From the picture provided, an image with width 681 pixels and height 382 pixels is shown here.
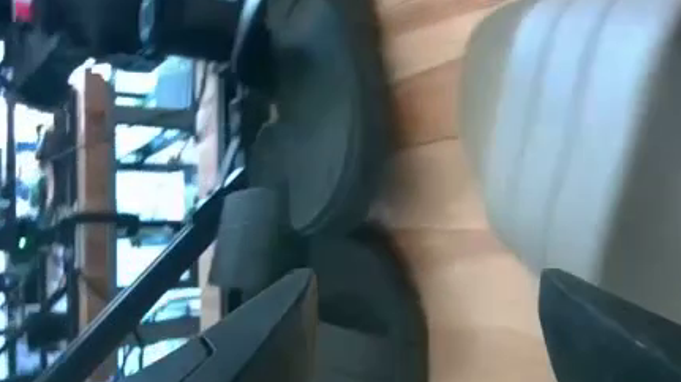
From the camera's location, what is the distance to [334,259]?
0.314m

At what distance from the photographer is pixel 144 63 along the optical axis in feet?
1.337

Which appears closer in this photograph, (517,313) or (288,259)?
(517,313)

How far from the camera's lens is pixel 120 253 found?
3.682 feet

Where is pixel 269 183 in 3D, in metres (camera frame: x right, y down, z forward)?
(-0.049, -0.005, 0.371)

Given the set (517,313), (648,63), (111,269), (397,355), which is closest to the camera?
(648,63)

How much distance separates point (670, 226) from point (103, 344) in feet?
1.072

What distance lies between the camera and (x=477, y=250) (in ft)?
0.805

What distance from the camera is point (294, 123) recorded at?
34.6 cm

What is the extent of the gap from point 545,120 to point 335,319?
0.615ft

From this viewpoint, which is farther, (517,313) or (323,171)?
(323,171)

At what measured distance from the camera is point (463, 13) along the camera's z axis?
26.2cm

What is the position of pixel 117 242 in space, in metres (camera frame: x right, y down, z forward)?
(-0.460, 0.108, 1.123)

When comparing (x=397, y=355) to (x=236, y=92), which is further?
(x=236, y=92)

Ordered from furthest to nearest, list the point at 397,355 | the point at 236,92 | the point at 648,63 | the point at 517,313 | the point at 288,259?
the point at 236,92 → the point at 288,259 → the point at 397,355 → the point at 517,313 → the point at 648,63

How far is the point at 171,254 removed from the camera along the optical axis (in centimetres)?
37.3

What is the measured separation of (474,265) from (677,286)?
0.095m

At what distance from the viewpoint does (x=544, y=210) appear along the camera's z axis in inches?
6.21

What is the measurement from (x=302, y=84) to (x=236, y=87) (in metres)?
0.126

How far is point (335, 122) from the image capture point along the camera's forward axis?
30.7 cm

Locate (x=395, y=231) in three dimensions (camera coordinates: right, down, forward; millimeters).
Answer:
(33, 23, 299)

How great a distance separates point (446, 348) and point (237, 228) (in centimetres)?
16.2

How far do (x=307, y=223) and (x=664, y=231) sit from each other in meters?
0.195
